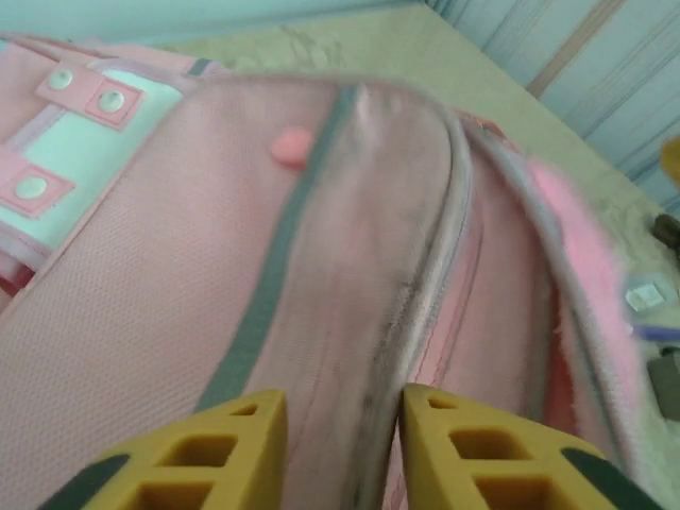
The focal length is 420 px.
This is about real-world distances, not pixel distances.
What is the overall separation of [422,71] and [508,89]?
167 millimetres

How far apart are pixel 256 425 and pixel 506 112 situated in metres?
0.639

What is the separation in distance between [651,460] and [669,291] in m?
0.212

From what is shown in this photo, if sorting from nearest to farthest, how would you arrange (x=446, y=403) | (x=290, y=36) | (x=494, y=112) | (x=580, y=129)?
(x=446, y=403) → (x=290, y=36) → (x=494, y=112) → (x=580, y=129)

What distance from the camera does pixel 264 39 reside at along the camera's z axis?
1.571ft

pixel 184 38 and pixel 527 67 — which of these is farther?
pixel 527 67

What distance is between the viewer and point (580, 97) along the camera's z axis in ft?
2.252

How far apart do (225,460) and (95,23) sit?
0.507m

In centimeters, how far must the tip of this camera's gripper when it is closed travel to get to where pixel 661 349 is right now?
48.5

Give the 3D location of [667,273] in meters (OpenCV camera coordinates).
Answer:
(0.426, 0.027, 0.525)

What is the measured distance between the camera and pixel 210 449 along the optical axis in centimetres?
7.3

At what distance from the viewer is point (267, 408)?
0.079m

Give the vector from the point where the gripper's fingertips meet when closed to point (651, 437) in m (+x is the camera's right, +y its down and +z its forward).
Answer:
(0.280, 0.130, 0.271)

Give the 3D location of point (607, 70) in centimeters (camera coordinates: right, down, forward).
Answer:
(42.9, -28.7, 64.7)

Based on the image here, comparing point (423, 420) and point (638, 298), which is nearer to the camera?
point (423, 420)

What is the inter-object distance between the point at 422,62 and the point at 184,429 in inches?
24.46

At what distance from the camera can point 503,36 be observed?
72.2 cm

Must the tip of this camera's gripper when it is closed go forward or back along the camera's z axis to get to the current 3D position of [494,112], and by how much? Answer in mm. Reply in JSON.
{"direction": "forward", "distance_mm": 497}

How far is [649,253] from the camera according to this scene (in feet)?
1.761

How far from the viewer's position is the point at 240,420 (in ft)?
0.246

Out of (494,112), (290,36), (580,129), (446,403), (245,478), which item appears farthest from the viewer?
(580,129)

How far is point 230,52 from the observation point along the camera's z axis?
443 millimetres

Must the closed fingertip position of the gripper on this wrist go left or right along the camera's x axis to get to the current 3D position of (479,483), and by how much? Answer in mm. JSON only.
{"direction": "right", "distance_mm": 20}

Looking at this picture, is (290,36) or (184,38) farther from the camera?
(290,36)

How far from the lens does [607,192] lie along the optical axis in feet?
1.916

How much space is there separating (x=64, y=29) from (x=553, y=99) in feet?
2.362

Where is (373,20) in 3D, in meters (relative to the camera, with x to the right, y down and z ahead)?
(0.056, -0.342, 0.607)
